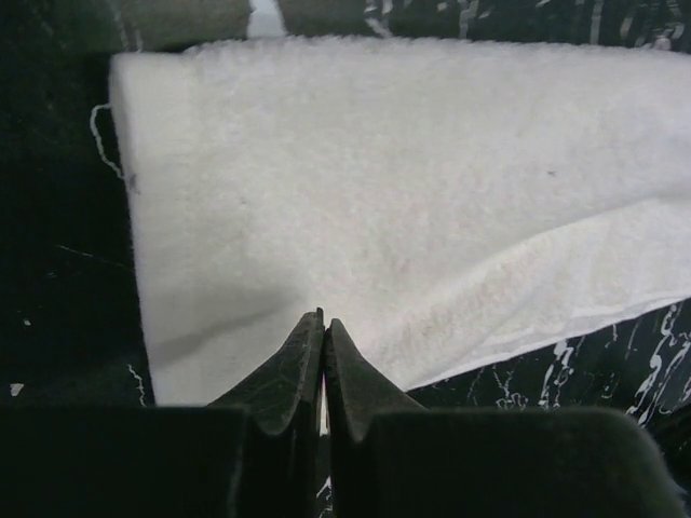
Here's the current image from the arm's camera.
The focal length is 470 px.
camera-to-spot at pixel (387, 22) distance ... 13.8 cm
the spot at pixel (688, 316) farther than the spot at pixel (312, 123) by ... 24.8 cm
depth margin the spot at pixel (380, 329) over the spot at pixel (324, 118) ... 5.1 cm
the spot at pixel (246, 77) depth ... 11.7 cm
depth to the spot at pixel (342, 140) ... 14.2 cm
